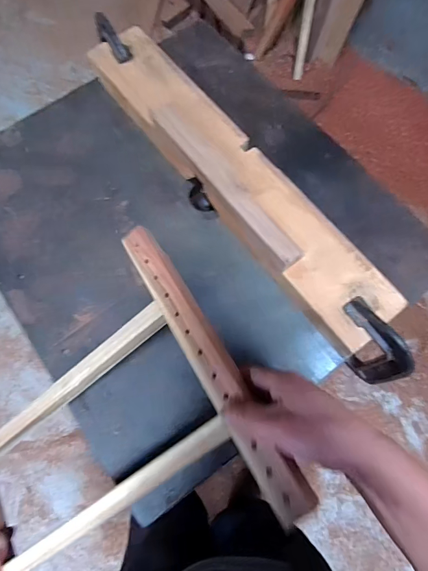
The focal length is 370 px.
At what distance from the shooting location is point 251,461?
0.327 meters

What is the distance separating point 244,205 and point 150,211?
0.529ft

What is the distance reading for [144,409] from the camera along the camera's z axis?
1.668ft

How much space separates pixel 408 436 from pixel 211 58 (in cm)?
118.8

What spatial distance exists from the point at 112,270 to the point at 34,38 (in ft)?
5.521

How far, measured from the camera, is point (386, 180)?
143.7 cm

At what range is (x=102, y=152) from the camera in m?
0.618

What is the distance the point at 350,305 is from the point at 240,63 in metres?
0.474

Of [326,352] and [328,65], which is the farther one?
[328,65]

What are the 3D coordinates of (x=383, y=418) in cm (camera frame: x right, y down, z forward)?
(54.7, 43.0, 120.0)

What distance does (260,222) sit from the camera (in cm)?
49.1

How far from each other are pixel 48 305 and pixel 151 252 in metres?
0.216

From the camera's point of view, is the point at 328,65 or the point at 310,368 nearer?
the point at 310,368

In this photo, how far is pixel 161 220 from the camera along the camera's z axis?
22.65 inches

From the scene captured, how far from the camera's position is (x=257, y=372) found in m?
0.362

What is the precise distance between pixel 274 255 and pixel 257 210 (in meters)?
0.068

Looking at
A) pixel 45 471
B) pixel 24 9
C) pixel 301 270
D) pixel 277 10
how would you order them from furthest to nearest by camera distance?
pixel 24 9, pixel 277 10, pixel 45 471, pixel 301 270

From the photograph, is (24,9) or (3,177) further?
(24,9)

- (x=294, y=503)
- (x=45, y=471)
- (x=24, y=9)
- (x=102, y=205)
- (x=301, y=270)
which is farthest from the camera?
(x=24, y=9)

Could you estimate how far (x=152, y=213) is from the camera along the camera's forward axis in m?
0.580

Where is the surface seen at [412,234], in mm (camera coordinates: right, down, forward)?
(286, -74, 538)

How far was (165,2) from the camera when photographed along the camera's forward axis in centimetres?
165.6

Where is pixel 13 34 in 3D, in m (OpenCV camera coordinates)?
(-0.896, -1.119, 1.662)
